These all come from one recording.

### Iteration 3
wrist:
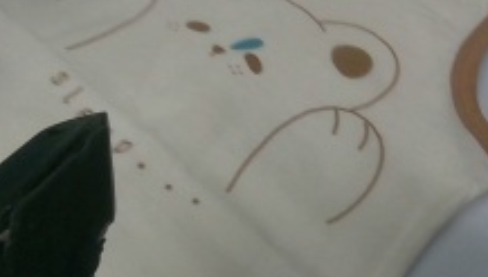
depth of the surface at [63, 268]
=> 76 millimetres
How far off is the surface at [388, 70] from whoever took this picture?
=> 234 millimetres
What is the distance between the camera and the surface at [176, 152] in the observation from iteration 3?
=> 213 millimetres
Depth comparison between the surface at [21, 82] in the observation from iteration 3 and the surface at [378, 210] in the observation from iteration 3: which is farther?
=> the surface at [21, 82] in the observation from iteration 3

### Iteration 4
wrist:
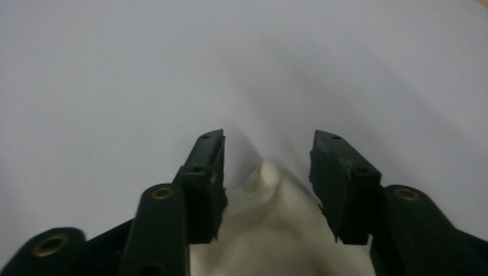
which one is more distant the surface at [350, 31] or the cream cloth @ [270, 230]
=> the surface at [350, 31]
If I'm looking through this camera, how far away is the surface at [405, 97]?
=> 124 millimetres
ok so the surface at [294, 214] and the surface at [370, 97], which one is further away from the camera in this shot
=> the surface at [370, 97]

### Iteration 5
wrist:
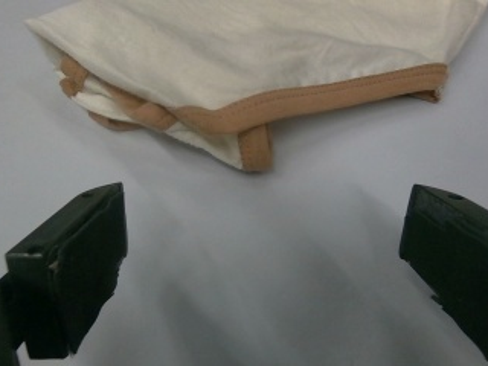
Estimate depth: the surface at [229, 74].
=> 135 millimetres
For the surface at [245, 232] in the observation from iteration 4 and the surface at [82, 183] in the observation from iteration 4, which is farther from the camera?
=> the surface at [82, 183] in the observation from iteration 4
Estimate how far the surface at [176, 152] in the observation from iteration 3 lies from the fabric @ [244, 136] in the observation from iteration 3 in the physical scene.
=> 30 millimetres
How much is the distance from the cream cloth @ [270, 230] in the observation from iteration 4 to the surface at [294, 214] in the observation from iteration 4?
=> 10 millimetres
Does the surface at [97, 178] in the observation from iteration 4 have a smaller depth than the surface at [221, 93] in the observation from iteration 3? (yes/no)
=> yes
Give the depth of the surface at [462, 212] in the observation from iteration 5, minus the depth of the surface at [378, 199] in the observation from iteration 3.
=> -120 millimetres
